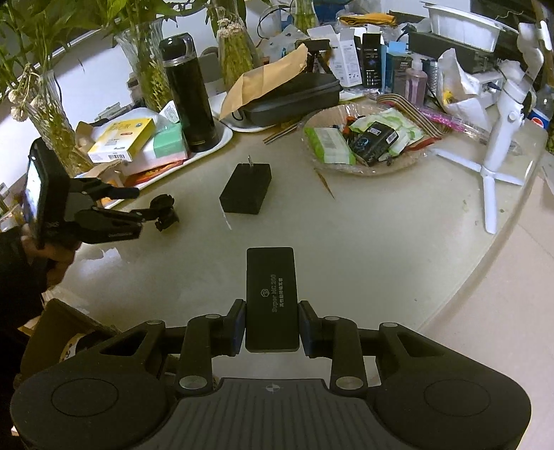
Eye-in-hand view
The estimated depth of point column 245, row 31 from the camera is 52.3 centimetres.
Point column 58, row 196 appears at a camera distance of 19.8 centimetres.
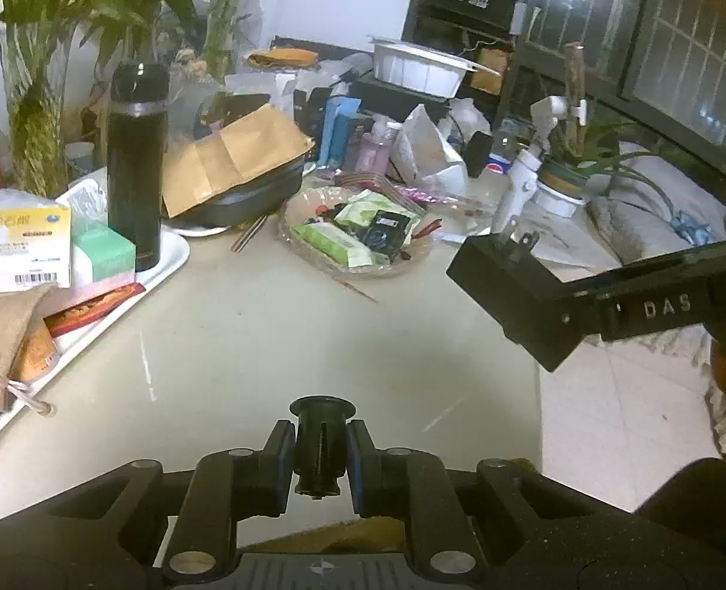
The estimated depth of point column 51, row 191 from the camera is 42.1 centimetres.
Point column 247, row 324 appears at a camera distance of 44.9 centimetres.
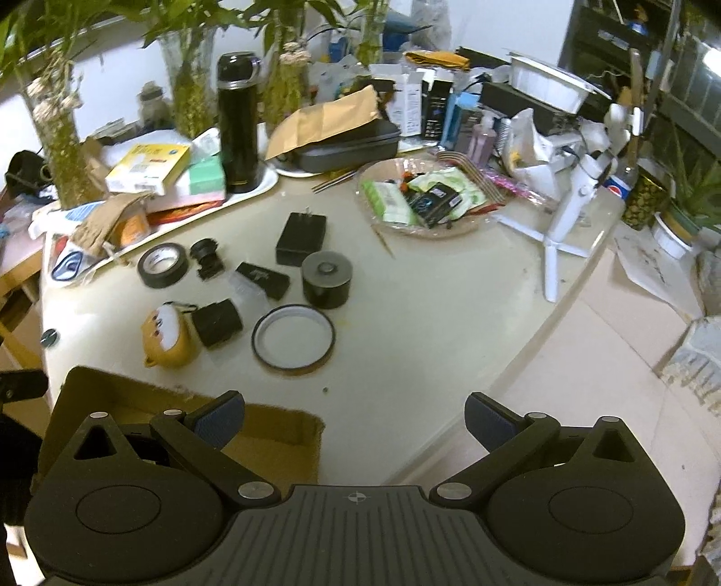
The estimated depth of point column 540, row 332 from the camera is 41.4 centimetres.
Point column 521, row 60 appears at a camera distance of 56.9 centimetres.
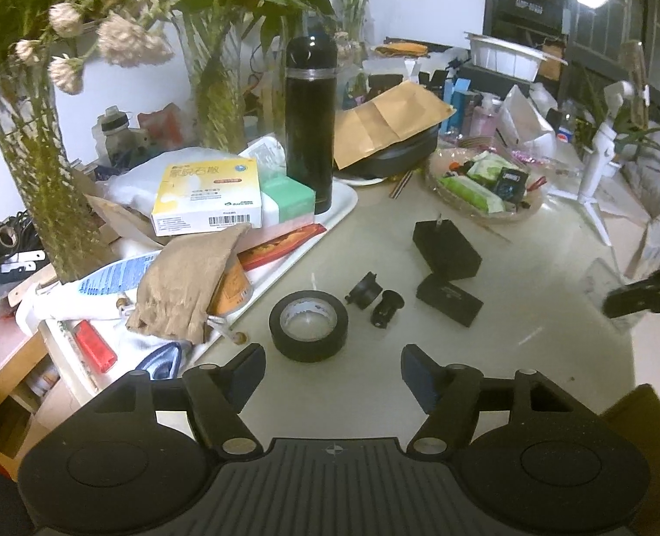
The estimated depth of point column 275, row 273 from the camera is 33.4 centimetres.
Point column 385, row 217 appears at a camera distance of 45.1 centimetres.
